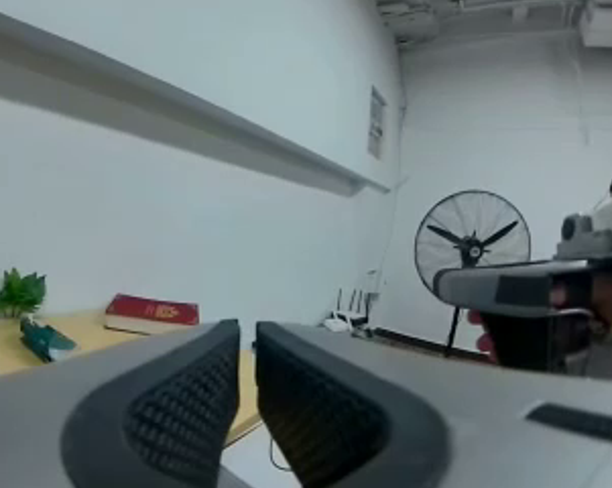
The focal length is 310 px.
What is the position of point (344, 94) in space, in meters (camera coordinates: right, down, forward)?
(0.278, -0.960, 1.851)

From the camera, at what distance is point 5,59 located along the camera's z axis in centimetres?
45.5

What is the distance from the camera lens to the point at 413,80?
9.828ft

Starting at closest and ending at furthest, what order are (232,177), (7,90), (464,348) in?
(7,90) < (232,177) < (464,348)

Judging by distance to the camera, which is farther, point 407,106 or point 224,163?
point 407,106

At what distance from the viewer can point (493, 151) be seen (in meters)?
2.68

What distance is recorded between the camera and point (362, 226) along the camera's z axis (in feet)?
9.57

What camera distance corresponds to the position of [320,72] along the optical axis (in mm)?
1547

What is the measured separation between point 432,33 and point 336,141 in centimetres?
207.3

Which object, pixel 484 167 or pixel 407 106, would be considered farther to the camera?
pixel 407 106

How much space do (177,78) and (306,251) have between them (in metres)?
1.43

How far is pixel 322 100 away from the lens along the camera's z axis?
5.281 feet

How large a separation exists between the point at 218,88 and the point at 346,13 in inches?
57.43

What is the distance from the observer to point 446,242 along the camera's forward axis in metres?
2.14

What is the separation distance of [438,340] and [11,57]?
3.47m

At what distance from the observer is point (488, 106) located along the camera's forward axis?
265.6cm

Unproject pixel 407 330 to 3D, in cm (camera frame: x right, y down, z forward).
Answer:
(99.8, 86.2, 307.4)

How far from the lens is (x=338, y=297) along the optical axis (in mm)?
2691

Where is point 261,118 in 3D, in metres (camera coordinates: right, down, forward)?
(-0.178, -0.515, 1.182)

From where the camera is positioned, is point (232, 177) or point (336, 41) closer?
point (232, 177)

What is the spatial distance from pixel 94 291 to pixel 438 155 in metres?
3.06

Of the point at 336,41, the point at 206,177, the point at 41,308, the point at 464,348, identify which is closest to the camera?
the point at 41,308

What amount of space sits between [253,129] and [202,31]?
0.48 m
